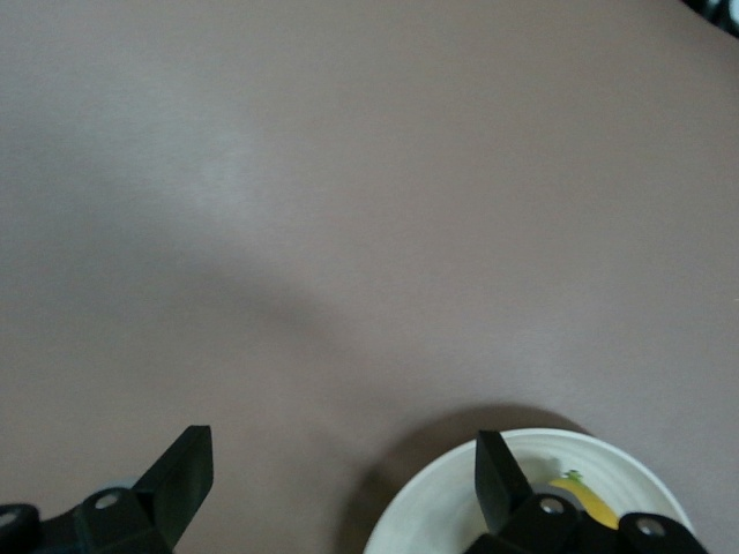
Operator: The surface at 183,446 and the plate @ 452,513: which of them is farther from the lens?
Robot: Between the surface at 183,446 and the plate @ 452,513, the object deeper in the scene is the plate @ 452,513.
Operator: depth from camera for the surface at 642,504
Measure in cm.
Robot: In this image, the depth of the surface at 642,504 is roughly 25.7 centimeters.
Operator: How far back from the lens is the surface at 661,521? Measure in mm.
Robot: From where the picture was taken, the surface at 661,521 is about 96 millimeters away.
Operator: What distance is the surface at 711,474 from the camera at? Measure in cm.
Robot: From the lens, the surface at 711,474 is about 27.5 centimeters away.
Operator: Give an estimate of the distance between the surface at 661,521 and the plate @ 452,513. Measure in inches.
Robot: The segment joining the surface at 661,521 and the plate @ 452,513 has a length of 7.0 inches.
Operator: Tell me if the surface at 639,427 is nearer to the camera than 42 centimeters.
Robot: Yes
